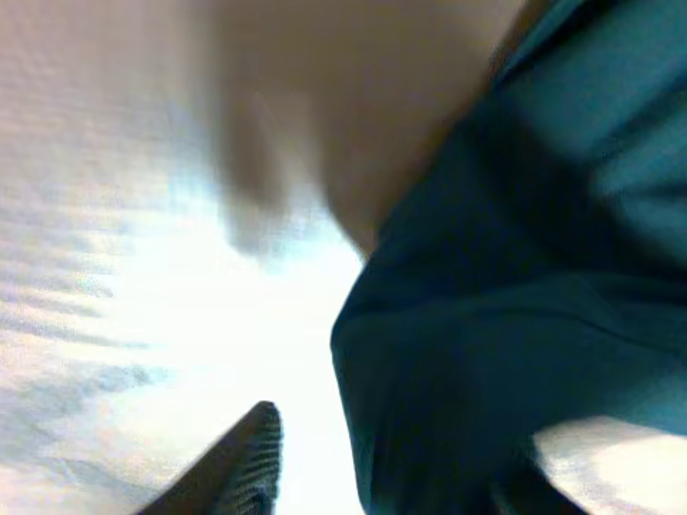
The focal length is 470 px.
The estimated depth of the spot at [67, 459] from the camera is 6.4 inches.
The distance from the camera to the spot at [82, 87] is 4.9 inches.
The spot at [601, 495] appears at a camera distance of 7.4 inches.
